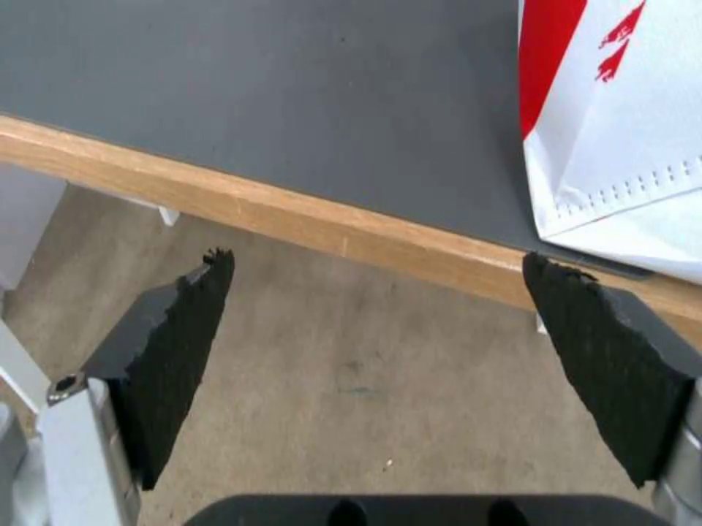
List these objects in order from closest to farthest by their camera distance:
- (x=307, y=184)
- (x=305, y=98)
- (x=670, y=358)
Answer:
(x=670, y=358), (x=307, y=184), (x=305, y=98)

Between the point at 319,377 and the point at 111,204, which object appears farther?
the point at 111,204

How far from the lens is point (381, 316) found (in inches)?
42.36

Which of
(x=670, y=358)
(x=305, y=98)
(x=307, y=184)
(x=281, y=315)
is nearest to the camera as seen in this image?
(x=670, y=358)

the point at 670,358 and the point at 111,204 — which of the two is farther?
the point at 111,204

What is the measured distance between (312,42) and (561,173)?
232 mm

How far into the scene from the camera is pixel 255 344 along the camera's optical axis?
1.002 meters

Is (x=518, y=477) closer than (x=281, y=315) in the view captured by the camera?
Yes

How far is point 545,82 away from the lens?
0.591 feet

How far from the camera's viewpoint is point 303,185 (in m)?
0.221

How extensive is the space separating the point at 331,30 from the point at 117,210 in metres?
1.184

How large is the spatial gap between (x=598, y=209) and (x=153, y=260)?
1204mm

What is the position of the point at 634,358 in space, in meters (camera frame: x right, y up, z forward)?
(0.065, -0.016, 0.082)

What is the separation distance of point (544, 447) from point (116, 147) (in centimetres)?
99.8

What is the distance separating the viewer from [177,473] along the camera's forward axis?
81.5 centimetres

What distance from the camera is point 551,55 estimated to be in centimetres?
17.3

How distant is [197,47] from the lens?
0.311 metres

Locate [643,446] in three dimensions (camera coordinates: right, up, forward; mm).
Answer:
(65, -30, 80)

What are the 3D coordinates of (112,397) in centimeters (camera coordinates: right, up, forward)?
(-4.8, -1.9, 7.1)

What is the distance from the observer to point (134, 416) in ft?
0.240

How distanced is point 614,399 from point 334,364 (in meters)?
0.925

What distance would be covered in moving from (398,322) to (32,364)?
896 mm

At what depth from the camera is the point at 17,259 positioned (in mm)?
1065
